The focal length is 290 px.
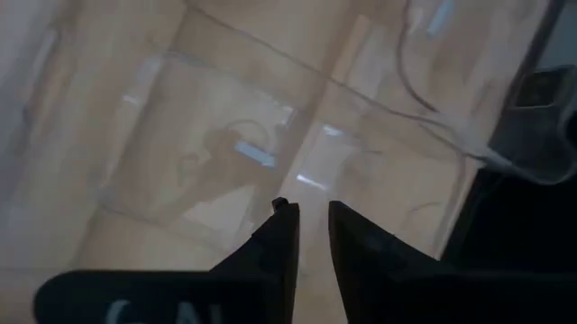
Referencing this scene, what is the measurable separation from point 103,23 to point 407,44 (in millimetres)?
280

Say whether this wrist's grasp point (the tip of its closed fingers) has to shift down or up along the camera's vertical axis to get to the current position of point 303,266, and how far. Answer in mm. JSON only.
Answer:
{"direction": "down", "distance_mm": 84}

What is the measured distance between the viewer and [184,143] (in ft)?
0.84

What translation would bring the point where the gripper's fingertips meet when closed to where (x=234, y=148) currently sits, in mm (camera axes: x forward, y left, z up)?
(157, 61, 34)

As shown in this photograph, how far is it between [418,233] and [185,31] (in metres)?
0.31

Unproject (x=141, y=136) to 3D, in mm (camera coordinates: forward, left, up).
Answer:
(247, 127, 24)

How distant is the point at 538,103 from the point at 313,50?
0.25 meters

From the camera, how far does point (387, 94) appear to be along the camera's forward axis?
0.983 feet

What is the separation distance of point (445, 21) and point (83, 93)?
354mm

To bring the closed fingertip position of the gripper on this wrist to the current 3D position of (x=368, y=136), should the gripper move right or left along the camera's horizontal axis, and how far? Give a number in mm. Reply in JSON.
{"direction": "right", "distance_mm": 69}

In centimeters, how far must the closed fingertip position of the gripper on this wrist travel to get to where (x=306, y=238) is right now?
19.2

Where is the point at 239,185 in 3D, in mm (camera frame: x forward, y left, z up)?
(271, 48, -19)

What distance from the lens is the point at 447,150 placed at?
32.6cm

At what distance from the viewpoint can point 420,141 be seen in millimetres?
315

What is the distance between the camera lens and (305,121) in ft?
0.92

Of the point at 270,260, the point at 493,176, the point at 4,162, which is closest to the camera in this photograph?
the point at 270,260

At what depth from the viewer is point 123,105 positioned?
0.793ft

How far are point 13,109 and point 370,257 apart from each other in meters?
0.29

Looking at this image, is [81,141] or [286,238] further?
[81,141]

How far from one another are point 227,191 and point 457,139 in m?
0.26

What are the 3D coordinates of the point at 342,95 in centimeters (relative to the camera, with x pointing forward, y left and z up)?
(28.7, -5.0, 6.8)

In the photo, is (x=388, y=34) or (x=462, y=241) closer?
(x=388, y=34)

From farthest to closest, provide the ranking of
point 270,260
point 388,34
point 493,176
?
point 493,176 → point 388,34 → point 270,260

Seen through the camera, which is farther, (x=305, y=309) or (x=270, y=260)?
(x=305, y=309)

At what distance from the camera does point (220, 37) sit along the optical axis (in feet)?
0.84

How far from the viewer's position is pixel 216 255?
27.2 cm

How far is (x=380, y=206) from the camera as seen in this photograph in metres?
0.31
